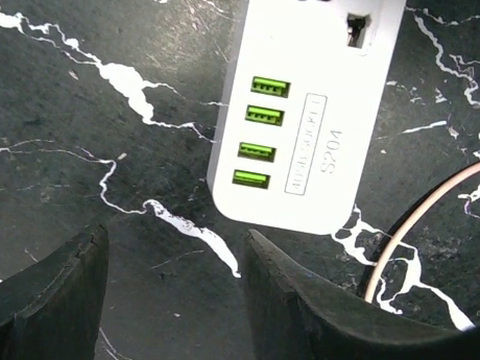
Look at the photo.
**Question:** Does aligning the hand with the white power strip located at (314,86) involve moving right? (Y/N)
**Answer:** Y

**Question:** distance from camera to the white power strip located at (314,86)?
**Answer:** approximately 146 millimeters

